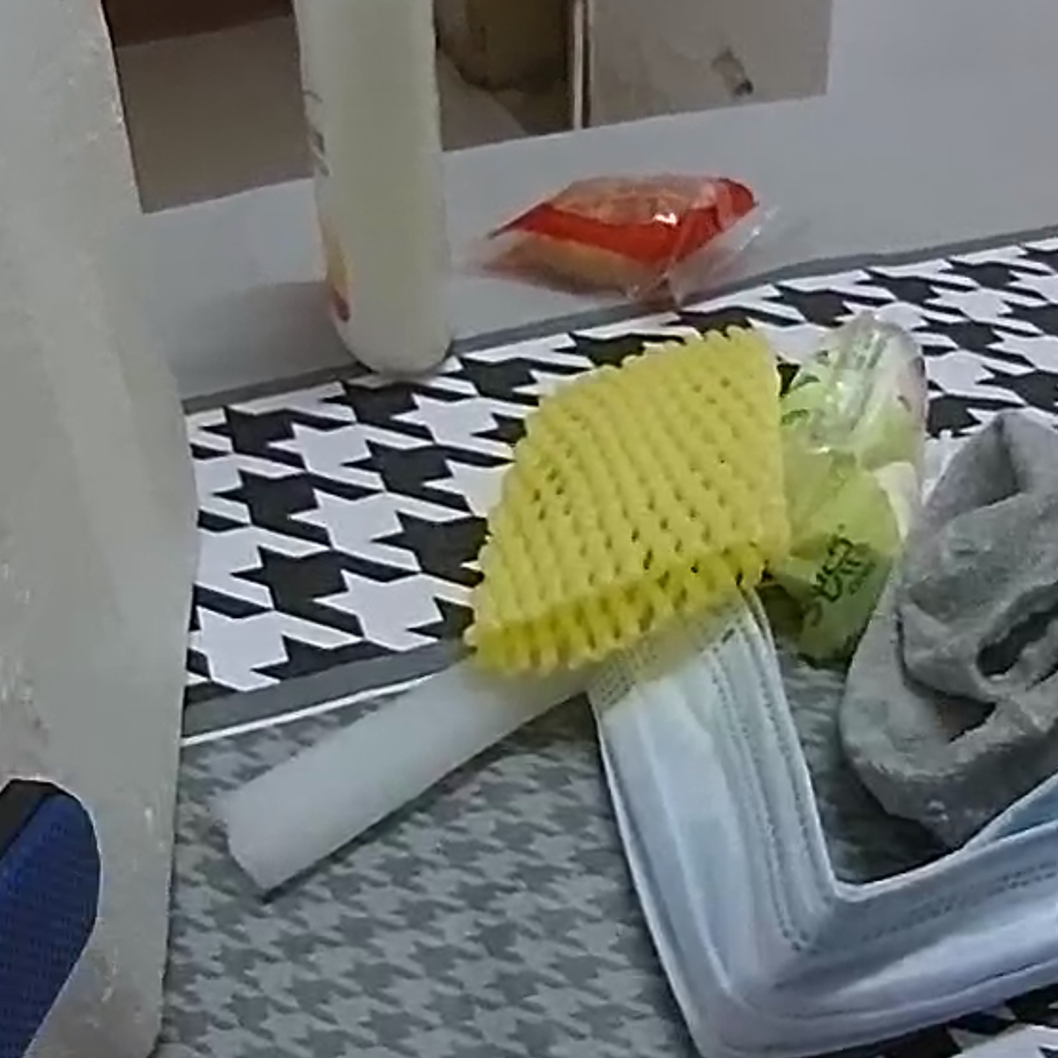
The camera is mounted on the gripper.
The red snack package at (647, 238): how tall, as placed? 1.0 in
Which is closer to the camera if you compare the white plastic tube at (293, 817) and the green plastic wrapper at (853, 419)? The white plastic tube
